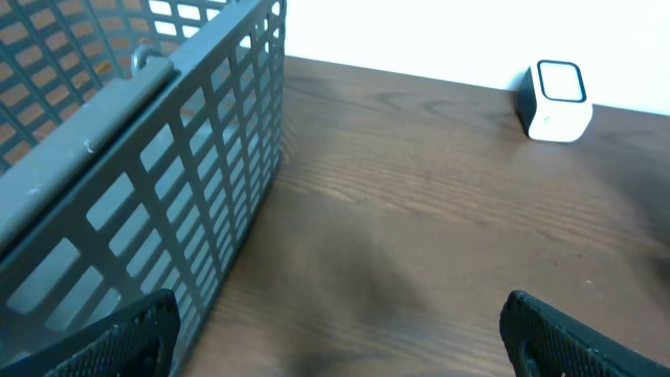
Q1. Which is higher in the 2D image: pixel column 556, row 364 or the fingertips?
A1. The fingertips are higher in the 2D image.

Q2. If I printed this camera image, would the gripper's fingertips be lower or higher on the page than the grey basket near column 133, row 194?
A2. The gripper's fingertips are lower in the camera image.

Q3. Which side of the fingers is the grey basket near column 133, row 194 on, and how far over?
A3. 3.7 inches left or so.

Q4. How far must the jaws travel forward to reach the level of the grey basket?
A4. 2.7 inches in the pointing direction.

